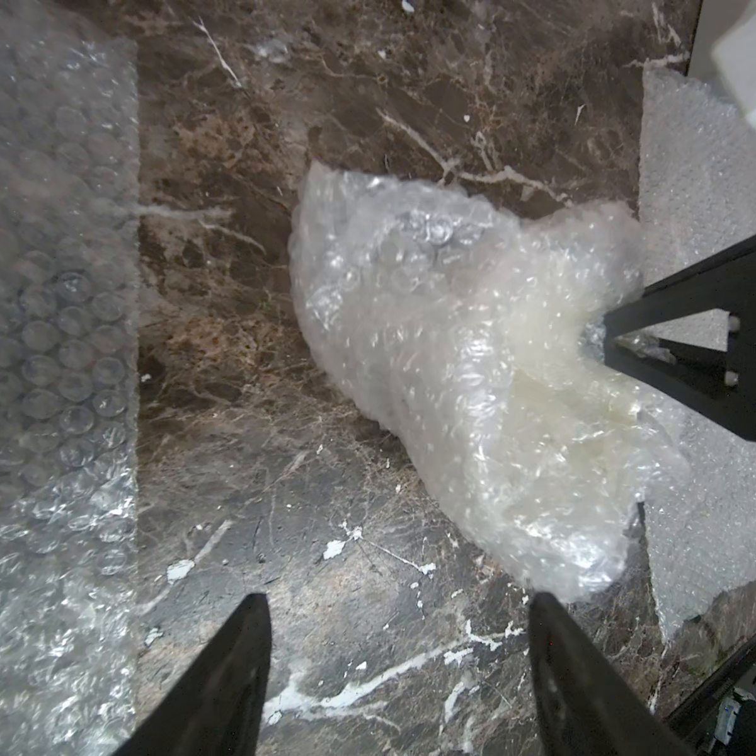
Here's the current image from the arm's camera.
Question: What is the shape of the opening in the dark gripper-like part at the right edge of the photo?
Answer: Roughly triangular

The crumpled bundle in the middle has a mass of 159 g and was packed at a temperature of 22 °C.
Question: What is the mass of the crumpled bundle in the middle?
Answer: 159 g

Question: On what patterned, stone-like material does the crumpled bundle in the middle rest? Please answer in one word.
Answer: Marble

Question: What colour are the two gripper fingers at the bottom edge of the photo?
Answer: The two gripper fingers are black.

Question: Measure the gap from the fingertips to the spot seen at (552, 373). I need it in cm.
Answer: 11.7

